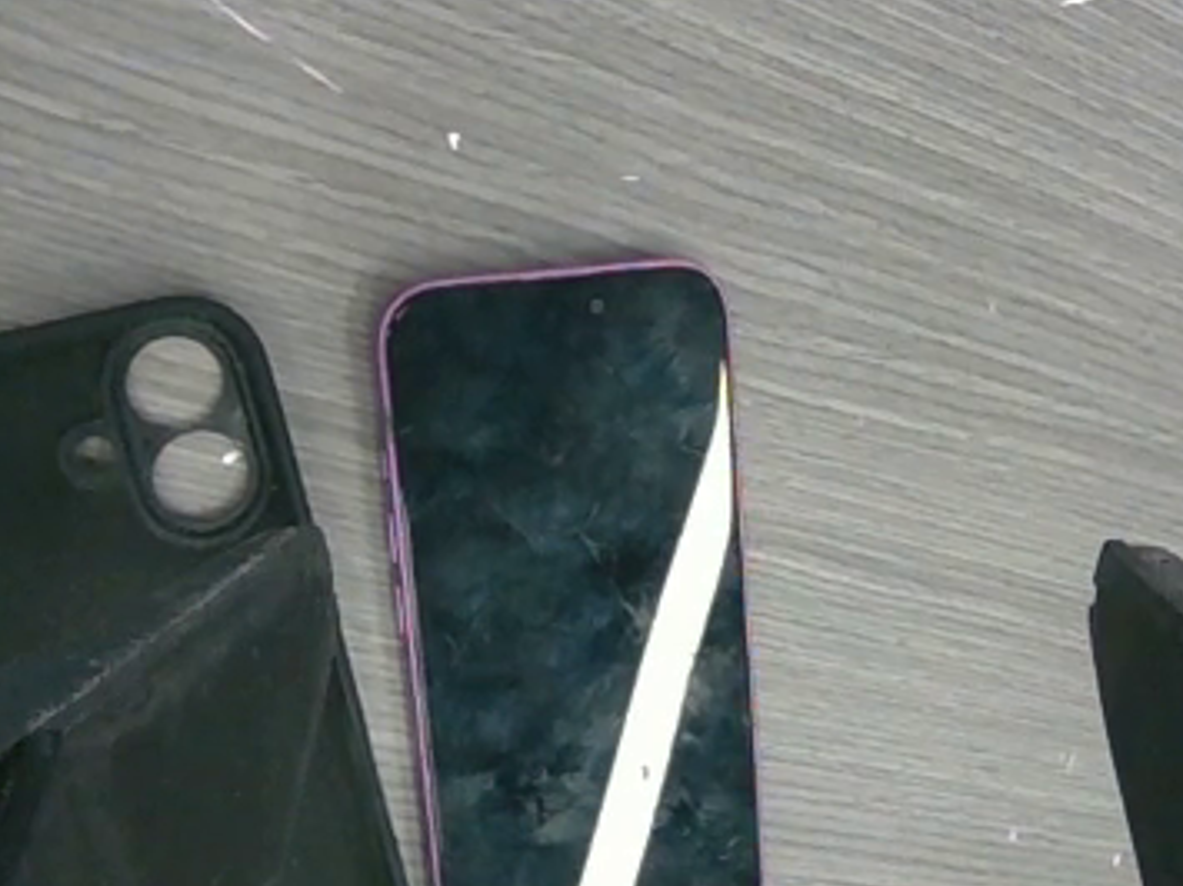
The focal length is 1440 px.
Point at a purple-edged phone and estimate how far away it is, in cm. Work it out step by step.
Location: (551, 371)
Edge pixels: (404, 641), (743, 620)
Apparent size = sqrt((743 - 404)**2 + (641 - 620)**2) = 340 px
Physical size ~ 7.1 cm
Depth = focal length * physical size / apparent size = 1440 * 7.1 / 340 = 30.1 cm
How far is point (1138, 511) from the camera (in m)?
0.36
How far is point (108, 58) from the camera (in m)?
0.25
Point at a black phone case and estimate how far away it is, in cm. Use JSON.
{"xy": [1, 557], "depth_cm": 24.6}
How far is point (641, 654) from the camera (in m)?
0.30
